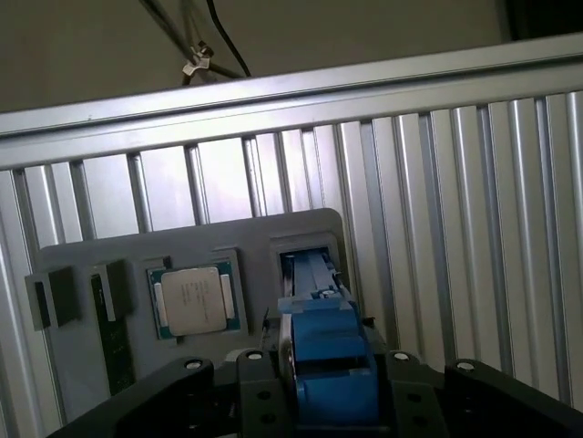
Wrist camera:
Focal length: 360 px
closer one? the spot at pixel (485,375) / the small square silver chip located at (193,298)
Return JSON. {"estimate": "spot at pixel (485,375)"}
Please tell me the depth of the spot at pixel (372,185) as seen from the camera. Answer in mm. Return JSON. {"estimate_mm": 250}
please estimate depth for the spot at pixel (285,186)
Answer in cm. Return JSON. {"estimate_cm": 25}
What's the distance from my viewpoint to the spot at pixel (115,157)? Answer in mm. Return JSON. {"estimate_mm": 246}
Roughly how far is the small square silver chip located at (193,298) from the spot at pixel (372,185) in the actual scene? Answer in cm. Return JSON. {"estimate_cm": 14}
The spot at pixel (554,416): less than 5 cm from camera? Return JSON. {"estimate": false}
